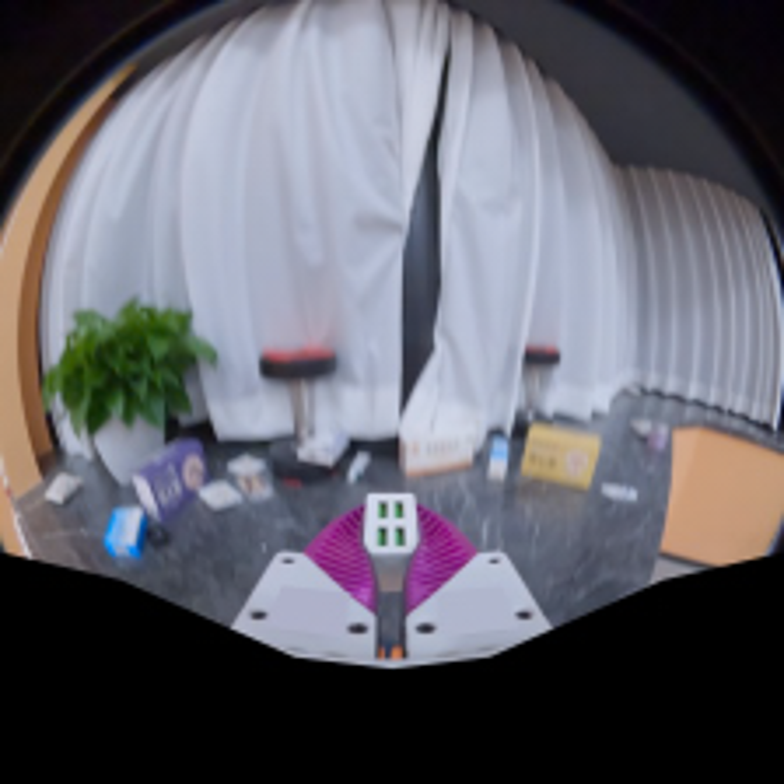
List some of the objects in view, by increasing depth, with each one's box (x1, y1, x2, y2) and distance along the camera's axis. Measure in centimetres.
1. purple box: [133, 438, 210, 522]; 42.0 cm
2. white plastic packet: [200, 480, 242, 511]; 51.2 cm
3. white plastic packet: [602, 483, 637, 504]; 51.8 cm
4. white curtain: [402, 14, 542, 448]; 53.4 cm
5. red and black stool: [259, 346, 336, 483]; 55.8 cm
6. white plastic packet: [234, 472, 273, 504]; 56.2 cm
7. yellow box: [522, 424, 602, 490]; 59.5 cm
8. cardboard box: [399, 430, 476, 476]; 65.7 cm
9. white plastic packet: [228, 455, 266, 476]; 65.9 cm
10. red and black stool: [522, 346, 560, 430]; 78.3 cm

